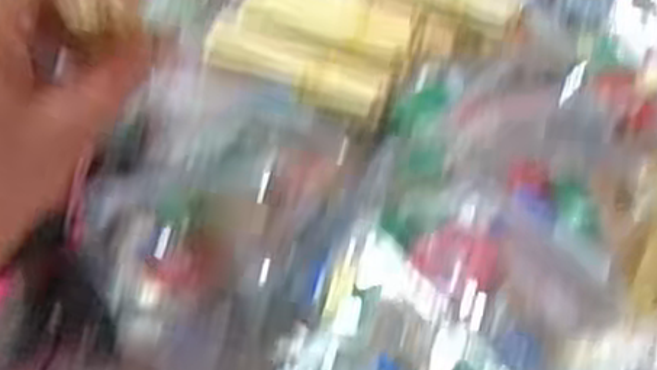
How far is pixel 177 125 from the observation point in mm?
486

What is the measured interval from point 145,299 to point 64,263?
34 millimetres

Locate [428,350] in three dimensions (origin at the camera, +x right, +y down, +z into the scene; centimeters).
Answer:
(3.2, 5.4, 36.6)

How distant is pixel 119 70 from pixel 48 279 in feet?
0.319

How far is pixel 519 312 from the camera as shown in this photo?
0.396 m

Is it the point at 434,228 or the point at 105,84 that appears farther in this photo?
the point at 434,228

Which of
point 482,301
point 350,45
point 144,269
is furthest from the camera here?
point 350,45

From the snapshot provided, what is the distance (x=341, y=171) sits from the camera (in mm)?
460

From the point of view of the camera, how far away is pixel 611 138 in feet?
1.572

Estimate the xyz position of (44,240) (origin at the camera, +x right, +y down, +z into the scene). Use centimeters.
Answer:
(-10.3, 2.0, 41.2)

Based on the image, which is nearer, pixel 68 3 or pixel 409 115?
pixel 68 3

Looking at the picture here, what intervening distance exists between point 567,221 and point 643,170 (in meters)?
0.068

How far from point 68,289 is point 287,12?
0.561ft

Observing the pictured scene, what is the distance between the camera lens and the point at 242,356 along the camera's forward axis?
16.67 inches

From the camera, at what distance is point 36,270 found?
0.409m

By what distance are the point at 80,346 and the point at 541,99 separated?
0.215 meters

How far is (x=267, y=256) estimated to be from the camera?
443 millimetres

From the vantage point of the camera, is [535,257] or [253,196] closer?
[535,257]

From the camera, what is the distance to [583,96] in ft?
1.628

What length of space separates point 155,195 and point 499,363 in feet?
0.511

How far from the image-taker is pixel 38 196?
334 mm

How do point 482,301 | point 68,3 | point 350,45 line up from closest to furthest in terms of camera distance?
point 68,3 < point 482,301 < point 350,45

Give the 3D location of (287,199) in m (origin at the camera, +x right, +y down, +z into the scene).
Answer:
(-0.016, 0.006, 0.454)
